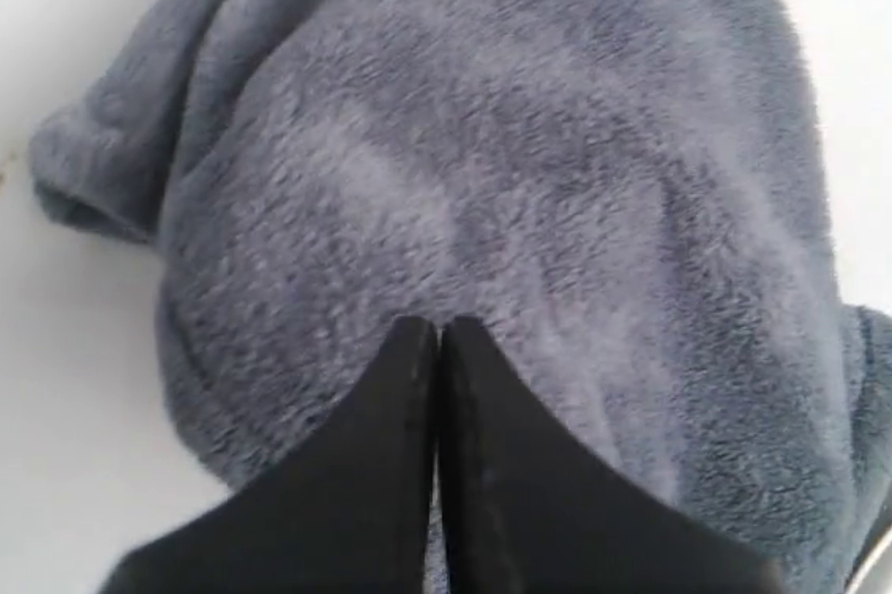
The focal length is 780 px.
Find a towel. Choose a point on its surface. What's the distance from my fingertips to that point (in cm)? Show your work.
Where the fingertips would meet: pixel (438, 414), depth ~ 12.0 cm
Towel: pixel (494, 84), depth ~ 19.5 cm
Forward = object depth - fingertip depth = 19.5 - 12.0 = 7.5 cm
Right of the fingertips ~ 1.5 cm
Down from the fingertips ~ -6.2 cm
Straight-line distance = sqrt(forward**2 + right**2 + down**2) = sqrt(7.5**2 + 1.5**2 + (-6.2)**2) = 9.8 cm
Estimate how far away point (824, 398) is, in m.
0.215
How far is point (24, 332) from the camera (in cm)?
27.7
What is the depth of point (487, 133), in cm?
19.1
